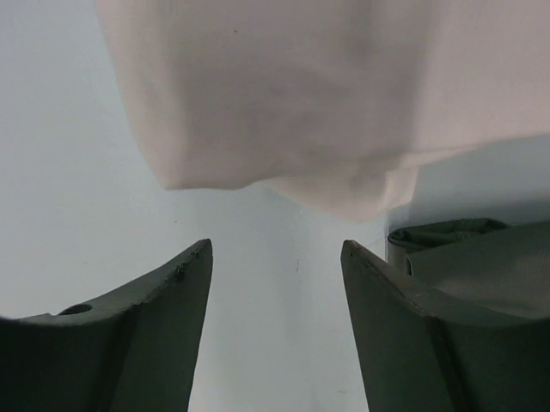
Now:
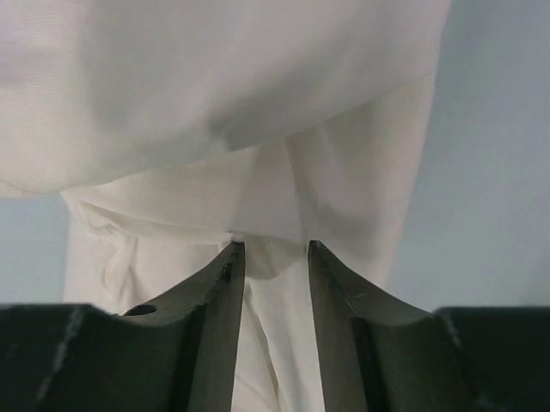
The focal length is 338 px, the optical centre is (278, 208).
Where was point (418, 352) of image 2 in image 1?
on the gripper
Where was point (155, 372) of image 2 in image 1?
on the gripper
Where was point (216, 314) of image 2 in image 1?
on the gripper
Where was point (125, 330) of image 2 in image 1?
on the gripper
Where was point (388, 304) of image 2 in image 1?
on the gripper
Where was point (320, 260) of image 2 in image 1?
on the gripper
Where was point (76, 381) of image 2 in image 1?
on the gripper
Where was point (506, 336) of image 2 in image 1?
on the gripper
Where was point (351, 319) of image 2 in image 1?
on the gripper
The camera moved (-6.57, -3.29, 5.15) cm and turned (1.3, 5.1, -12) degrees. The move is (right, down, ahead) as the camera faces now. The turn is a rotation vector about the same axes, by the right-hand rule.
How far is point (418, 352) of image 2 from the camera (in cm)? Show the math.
Match in image 1: it moves with the camera, so can't triangulate
Depth ≈ 4.0 cm
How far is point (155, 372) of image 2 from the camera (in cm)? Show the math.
Match in image 1: it moves with the camera, so can't triangulate
Depth ≈ 5.2 cm
